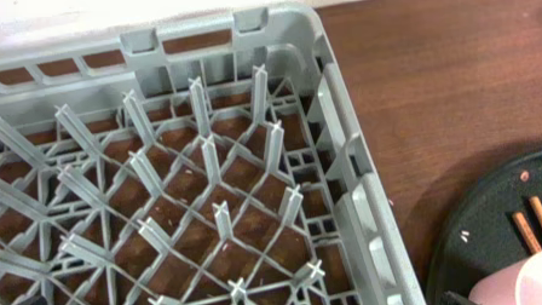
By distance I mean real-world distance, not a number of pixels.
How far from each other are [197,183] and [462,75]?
1.015 feet

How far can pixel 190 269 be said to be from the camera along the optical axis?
331 millimetres

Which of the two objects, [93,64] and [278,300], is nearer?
[278,300]

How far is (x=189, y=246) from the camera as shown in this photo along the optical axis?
0.341 metres

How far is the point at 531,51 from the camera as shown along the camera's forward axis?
0.465 m

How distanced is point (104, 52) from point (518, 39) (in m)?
0.449

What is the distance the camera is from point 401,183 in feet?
1.270

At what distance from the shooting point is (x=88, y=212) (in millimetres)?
344

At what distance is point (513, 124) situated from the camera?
1.384 ft

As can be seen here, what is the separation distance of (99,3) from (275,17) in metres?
0.188

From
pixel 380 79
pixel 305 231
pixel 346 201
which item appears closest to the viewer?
pixel 346 201

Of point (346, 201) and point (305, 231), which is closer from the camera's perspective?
point (346, 201)

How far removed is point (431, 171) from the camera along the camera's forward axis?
0.394 meters

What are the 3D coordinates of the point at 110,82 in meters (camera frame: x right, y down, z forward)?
(-0.150, -0.065, 0.362)

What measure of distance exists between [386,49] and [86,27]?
330 millimetres

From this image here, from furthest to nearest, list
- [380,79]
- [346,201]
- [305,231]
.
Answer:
[380,79] → [305,231] → [346,201]

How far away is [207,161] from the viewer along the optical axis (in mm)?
341

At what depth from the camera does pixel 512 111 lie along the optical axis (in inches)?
16.87

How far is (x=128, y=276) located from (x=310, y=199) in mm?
174

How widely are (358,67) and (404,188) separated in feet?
0.476

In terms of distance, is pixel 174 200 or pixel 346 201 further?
pixel 174 200

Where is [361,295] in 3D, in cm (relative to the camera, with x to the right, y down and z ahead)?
(7.3, 11.7, 31.8)

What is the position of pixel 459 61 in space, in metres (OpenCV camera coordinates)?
(0.207, -0.100, 0.454)
